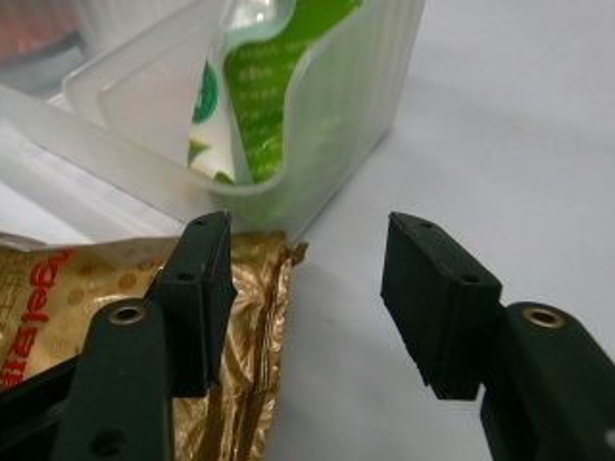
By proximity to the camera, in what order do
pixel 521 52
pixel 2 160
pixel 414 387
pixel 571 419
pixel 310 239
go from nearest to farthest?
pixel 571 419
pixel 414 387
pixel 310 239
pixel 2 160
pixel 521 52

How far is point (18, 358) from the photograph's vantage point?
0.134 meters

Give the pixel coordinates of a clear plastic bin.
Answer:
(346,106)

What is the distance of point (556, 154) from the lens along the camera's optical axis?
22.2cm

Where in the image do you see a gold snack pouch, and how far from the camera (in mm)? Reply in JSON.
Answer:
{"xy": [10, 308], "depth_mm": 140}

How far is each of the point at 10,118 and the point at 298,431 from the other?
0.238 metres

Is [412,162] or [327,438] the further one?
[412,162]

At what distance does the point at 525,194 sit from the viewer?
0.205 m

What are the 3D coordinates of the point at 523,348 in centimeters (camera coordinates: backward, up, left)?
(-6.4, -1.7, -3.1)

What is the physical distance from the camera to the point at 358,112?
178 mm

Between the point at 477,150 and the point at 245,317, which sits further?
the point at 477,150

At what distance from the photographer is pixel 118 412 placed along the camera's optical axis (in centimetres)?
4.8

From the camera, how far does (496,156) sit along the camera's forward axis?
0.730ft

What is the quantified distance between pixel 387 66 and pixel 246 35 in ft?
0.247

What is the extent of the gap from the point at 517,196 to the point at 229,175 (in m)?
0.137

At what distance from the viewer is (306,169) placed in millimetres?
155

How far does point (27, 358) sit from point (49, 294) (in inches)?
0.87

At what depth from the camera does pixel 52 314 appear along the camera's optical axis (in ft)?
0.458

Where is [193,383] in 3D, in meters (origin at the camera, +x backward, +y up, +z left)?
(-0.075, -0.028, 0.021)
